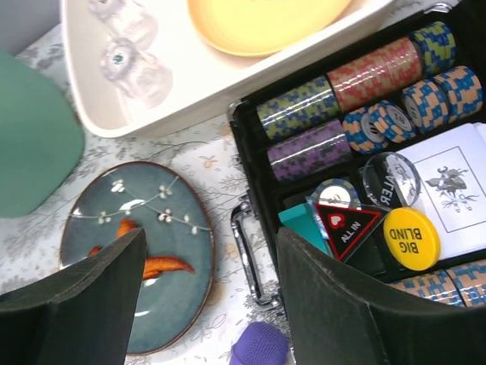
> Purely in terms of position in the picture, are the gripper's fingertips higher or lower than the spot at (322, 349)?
In the picture, the gripper's fingertips appear higher than the spot at (322, 349).
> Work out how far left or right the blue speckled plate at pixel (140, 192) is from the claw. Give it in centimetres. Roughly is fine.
Measured sideways from the fingers, the position of the blue speckled plate at pixel (140, 192) is 9 cm left.
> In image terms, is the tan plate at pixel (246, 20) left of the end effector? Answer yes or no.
No
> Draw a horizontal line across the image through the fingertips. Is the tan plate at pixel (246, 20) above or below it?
In the image, the tan plate at pixel (246, 20) is above the fingertips.
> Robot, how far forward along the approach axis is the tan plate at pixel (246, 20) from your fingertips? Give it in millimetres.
For the fingertips to be even with the tan plate at pixel (246, 20), the arm must advance 311 mm.
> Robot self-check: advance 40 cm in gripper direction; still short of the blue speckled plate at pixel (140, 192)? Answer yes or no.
No
